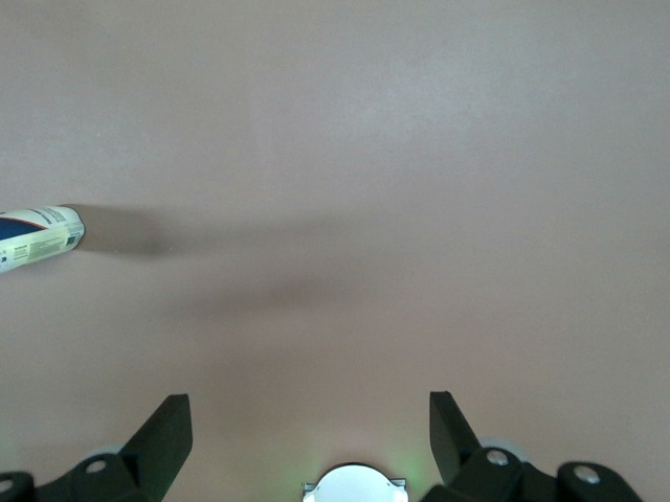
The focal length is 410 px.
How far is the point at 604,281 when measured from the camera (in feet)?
2.027

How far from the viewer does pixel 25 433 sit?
0.735m

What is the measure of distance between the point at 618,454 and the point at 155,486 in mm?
824

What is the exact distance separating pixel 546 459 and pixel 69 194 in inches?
35.64

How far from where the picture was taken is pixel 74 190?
0.625 m

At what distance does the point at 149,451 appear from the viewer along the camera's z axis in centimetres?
11.5

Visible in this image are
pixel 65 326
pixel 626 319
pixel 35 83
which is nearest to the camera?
pixel 35 83

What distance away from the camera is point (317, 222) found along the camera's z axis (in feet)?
2.031

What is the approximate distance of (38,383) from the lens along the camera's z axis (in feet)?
2.326

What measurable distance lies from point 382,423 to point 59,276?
594mm

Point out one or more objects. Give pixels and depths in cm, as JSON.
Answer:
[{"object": "can", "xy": [36, 237], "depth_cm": 51.7}]

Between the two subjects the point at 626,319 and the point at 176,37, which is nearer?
the point at 176,37

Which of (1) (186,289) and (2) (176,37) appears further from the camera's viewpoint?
(1) (186,289)

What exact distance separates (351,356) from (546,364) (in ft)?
1.045

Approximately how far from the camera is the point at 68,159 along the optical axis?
2.016 ft

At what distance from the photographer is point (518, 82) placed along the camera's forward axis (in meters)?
0.559

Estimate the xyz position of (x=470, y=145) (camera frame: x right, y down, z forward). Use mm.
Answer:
(192, -154, 582)

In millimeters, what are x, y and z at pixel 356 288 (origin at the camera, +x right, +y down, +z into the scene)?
(30, 56, 640)
